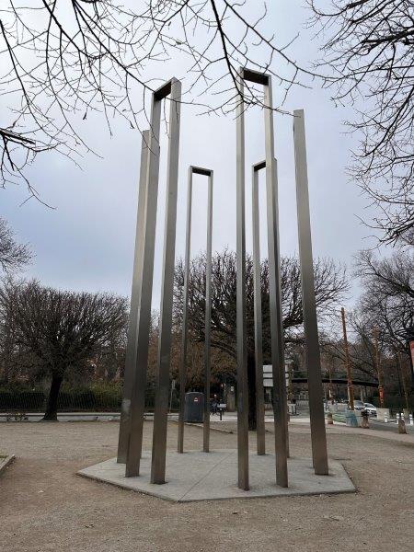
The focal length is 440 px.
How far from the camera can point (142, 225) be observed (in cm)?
966

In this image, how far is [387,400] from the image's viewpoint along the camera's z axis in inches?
2063

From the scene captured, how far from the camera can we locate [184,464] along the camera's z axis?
28.9 ft

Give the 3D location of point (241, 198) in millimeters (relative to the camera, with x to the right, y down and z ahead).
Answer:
(642, -1447, 8258)

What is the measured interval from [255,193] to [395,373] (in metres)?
54.3

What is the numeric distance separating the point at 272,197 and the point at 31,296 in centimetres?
2265

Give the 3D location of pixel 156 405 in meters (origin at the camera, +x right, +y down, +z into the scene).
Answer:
(-0.80, 2.07, 7.12)

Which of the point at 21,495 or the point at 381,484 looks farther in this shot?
the point at 381,484

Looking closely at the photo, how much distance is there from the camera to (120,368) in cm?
4566

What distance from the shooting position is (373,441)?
16422mm

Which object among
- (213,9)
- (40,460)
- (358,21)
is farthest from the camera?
(40,460)

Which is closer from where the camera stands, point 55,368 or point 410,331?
point 410,331

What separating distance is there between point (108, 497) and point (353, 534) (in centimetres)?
332

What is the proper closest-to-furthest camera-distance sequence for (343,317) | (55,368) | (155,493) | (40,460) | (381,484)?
(155,493)
(381,484)
(40,460)
(55,368)
(343,317)

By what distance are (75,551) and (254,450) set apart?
8.30m

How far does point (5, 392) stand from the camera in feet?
103

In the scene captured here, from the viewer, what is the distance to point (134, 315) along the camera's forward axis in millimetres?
9188

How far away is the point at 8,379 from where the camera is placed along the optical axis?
101ft

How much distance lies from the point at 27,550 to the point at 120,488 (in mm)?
2655

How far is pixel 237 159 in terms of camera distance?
852cm

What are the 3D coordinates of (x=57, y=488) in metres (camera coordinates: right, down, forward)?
(-2.29, 3.27, 6.81)

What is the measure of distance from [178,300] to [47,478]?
542 inches

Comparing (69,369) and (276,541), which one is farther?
(69,369)
